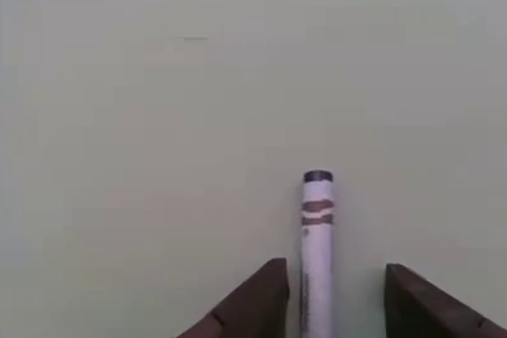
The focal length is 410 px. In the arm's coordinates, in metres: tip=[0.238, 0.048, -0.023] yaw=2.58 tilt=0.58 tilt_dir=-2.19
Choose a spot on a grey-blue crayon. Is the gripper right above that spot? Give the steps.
Grey-blue crayon: at (315, 288)
Spot straight below the gripper: (332, 283)
Gap right in the picture ≈ -0.005 m
Gap up in the picture ≈ -0.001 m
Picture right, in the arm's axes = (cos(yaw), sin(yaw)) = (cos(2.58), sin(2.58)) = (-0.846, 0.533)
Picture up, in the arm's axes = (-sin(yaw), cos(yaw)) = (-0.533, -0.846)
Move = gap right × picture right + gap up × picture up = -0.005 × (-0.846, 0.533) + (-0.001) × (-0.533, -0.846) = (0.005, -0.002) m
Goal = tip + move = (0.238, 0.048) + (0.005, -0.002) = (0.243, 0.046) m
Length of the move = √(0.005² + (-0.002)²) = 0.005 m
Lined up (within 0.02 m)? 0.005 < 0.02, so yes
